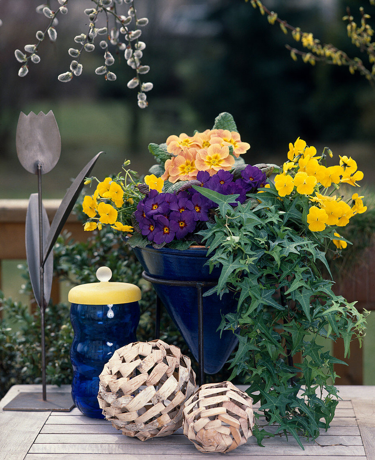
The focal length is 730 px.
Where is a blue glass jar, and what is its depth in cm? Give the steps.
Position in the image: (100, 333)
Opposite edges: (82, 412), (109, 270)
Apparent size = sqrt((109 - 82)**2 + (412 - 270)**2) = 145 px
True size ~ 21.7 cm
Depth = focal length * true size / apparent size = 730 * 21.7 / 145 = 109.2 cm
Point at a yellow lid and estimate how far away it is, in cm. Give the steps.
Position in the image: (104, 290)
Opposite edges: (68, 293), (140, 290)
Apparent size = sqrt((140 - 68)**2 + (293 - 290)**2) = 72 px
True size ~ 10.6 cm
Depth = focal length * true size / apparent size = 730 * 10.6 / 72 = 107.5 cm
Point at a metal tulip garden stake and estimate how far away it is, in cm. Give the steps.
Position in the image: (42, 237)
Opposite edges: (42, 113), (42, 409)
Apparent size = 409 - 113 = 296 px
True size ~ 47.3 cm
Depth = focal length * true size / apparent size = 730 * 47.3 / 296 = 116.7 cm
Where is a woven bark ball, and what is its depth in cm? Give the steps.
Position in the image: (146, 389)
Opposite edges: (122, 432), (171, 345)
Apparent size = sqrt((171 - 122)**2 + (432 - 345)**2) = 100 px
True size ~ 13.5 cm
Depth = focal length * true size / apparent size = 730 * 13.5 / 100 = 98.5 cm
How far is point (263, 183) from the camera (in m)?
1.053
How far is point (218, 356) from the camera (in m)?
1.125
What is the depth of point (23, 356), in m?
1.360
